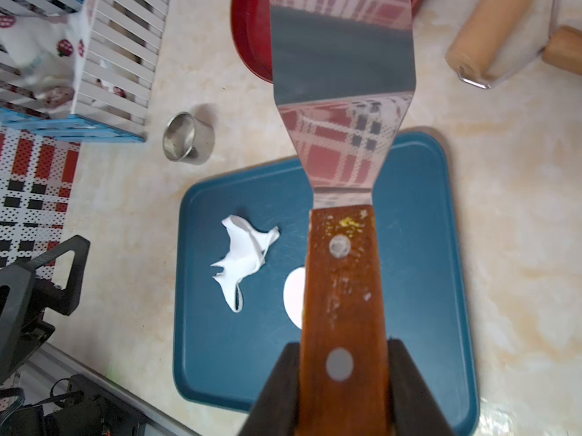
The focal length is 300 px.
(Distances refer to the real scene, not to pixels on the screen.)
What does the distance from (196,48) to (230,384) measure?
487mm

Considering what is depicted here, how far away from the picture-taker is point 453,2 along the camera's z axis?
27.9 cm

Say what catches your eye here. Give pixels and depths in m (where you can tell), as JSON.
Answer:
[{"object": "metal spatula", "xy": [341, 51]}, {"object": "wrapper", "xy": [243, 252], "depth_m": 0.398}, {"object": "wooden roller", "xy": [496, 14], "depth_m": 0.226}]

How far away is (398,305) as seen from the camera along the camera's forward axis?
284 mm

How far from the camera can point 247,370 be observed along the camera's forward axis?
0.384 metres

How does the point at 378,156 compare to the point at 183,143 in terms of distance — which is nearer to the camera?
the point at 378,156

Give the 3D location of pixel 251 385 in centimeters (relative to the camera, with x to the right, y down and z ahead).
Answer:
(-4.3, 18.5, 37.9)

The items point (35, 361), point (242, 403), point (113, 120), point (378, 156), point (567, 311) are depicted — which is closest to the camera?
point (378, 156)

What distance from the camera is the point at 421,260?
274mm

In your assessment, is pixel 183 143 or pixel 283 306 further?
pixel 183 143

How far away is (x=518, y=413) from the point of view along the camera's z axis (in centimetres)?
22.5

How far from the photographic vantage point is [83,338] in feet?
1.969

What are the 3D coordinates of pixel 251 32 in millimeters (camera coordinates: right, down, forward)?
(-57, -262, 445)

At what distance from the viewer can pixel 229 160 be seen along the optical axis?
1.470ft

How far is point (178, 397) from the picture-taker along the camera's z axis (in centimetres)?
45.1

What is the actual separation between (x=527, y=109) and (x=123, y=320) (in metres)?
0.622

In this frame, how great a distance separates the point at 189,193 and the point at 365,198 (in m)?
0.412

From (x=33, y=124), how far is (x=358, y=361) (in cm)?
71.5
